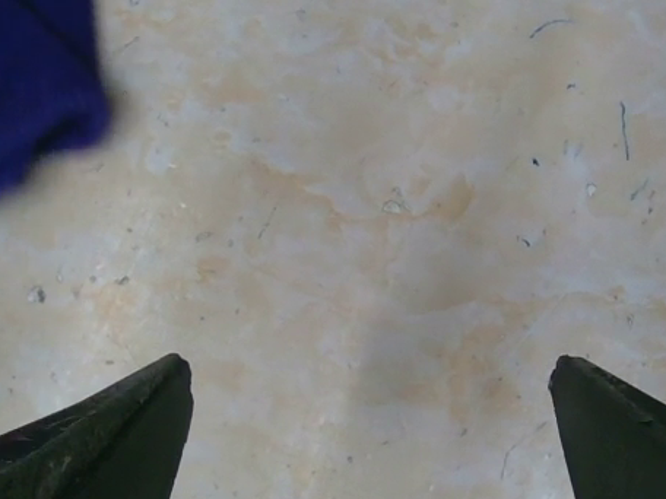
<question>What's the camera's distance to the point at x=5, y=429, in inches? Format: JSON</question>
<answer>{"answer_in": 12.0}</answer>
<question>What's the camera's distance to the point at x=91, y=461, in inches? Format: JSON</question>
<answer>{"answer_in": 3.9}</answer>
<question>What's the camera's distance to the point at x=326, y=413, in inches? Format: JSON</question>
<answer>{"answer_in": 10.8}</answer>
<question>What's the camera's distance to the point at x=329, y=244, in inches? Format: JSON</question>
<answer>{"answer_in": 11.0}</answer>
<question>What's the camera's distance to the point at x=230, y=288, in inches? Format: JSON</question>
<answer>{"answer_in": 11.3}</answer>
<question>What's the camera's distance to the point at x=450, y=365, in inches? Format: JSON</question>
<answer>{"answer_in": 10.4}</answer>
